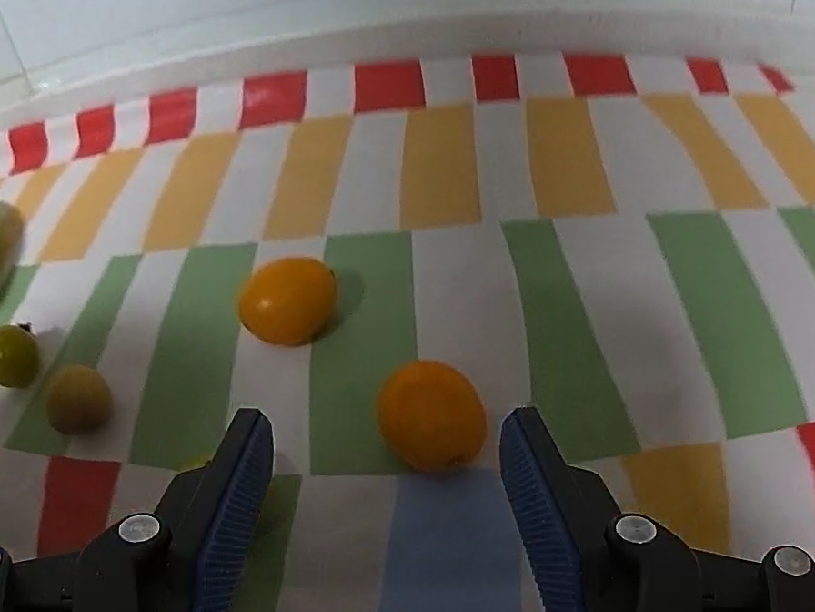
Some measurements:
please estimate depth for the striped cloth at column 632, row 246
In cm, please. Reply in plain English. Relative to the camera, the striped cloth at column 632, row 246 sits at a depth of 22.5 centimetres.
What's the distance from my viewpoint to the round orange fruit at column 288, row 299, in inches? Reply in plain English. From the lens, the round orange fruit at column 288, row 299 is about 7.8 inches away.
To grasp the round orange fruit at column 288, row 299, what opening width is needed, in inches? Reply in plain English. In reality, the round orange fruit at column 288, row 299 is 1.4 inches wide.
